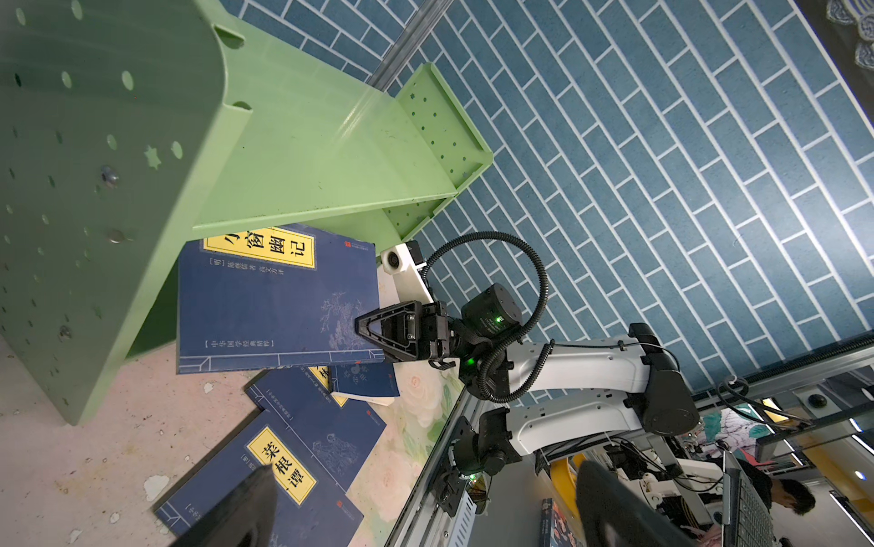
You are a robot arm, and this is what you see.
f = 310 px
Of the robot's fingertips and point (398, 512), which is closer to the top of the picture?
The robot's fingertips are closer to the top edge than point (398, 512).
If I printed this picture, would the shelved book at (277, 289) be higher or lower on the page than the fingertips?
The shelved book at (277, 289) is higher in the picture.
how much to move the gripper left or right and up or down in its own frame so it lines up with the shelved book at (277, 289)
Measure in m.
To line the gripper up with the shelved book at (277, 289) in its own frame, it should move 0.126 m to the left and 0.026 m down.
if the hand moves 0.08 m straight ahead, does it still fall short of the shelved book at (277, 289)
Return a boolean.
true
